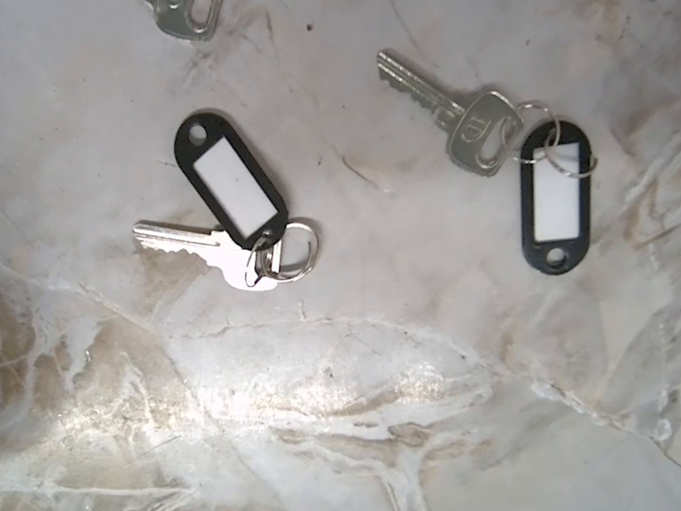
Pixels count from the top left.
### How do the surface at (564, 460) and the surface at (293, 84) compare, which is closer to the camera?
the surface at (293, 84)

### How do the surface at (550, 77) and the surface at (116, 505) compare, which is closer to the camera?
the surface at (550, 77)

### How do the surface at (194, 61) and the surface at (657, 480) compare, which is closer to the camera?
the surface at (194, 61)

